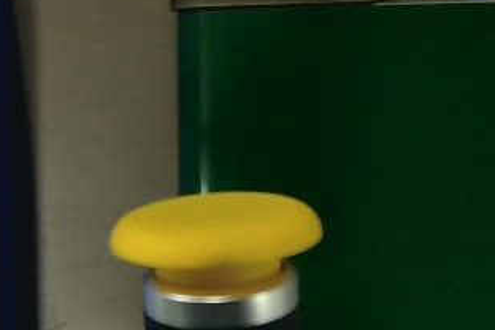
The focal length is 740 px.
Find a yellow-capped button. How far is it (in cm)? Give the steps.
Location: (219, 243)
Edges: (110, 243), (314, 243)
Size in the image = 314 - 110 = 204 px
Physical size ≈ 4.2 cm
Depth = focal length · physical size / size in the image = 740 · 4.2 / 204 = 15.2 cm
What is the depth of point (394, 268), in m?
0.305
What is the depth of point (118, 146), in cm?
37.1
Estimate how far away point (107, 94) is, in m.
0.369
